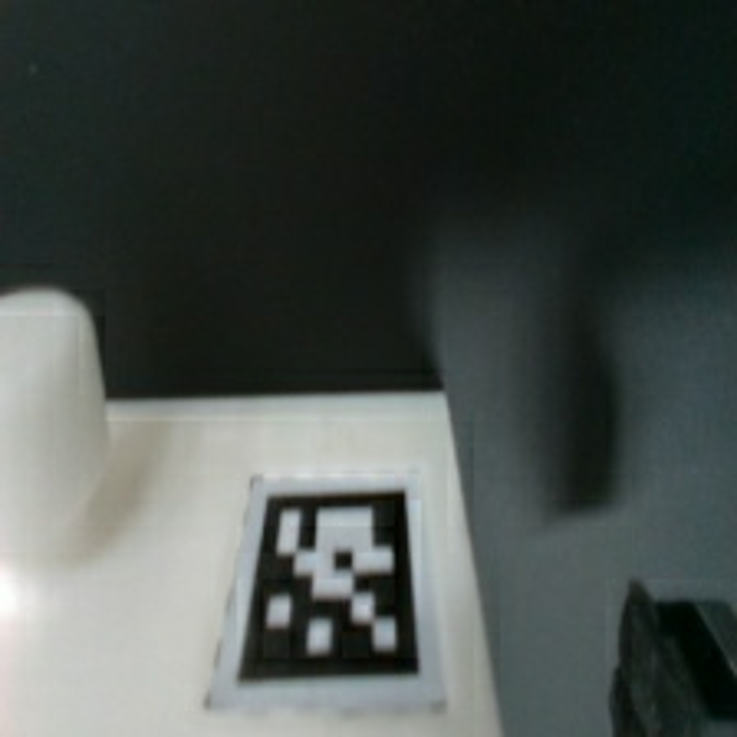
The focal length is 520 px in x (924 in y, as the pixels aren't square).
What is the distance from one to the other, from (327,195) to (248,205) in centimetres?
1.7

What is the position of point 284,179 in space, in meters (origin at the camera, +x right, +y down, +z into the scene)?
(-0.019, -0.022, 0.111)

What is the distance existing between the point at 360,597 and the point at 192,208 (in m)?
0.058

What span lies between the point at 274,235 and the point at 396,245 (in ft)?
0.088

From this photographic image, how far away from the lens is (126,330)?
11.9 centimetres

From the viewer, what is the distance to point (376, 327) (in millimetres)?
119

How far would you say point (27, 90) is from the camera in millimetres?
105

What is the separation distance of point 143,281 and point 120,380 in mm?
16

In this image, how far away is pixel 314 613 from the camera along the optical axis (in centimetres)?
9.5

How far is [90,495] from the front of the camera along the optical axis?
9.7 cm

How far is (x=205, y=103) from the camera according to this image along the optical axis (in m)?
0.106

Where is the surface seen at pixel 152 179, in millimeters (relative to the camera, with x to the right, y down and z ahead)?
(-47, -22, 110)

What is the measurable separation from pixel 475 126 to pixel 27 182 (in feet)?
0.309

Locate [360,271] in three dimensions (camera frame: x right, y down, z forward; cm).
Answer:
(-0.3, -1.2, 11.6)

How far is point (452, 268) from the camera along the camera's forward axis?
116mm

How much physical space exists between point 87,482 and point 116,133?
4.1 centimetres

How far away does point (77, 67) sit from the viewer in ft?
0.340

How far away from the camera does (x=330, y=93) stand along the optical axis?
0.106 meters
